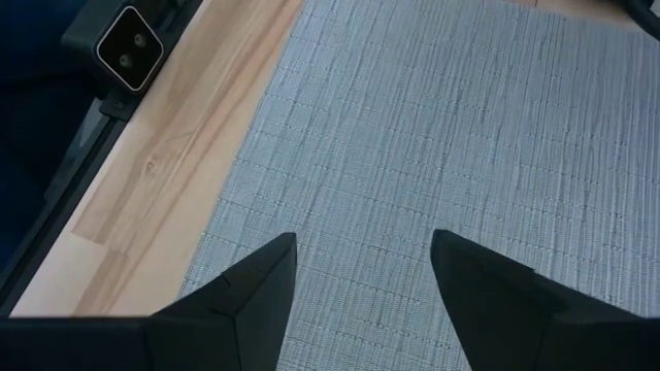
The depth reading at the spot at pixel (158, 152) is 23.7 centimetres.
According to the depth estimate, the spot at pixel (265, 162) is 23.5 centimetres from the camera.
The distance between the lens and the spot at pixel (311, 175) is 23.2 centimetres.
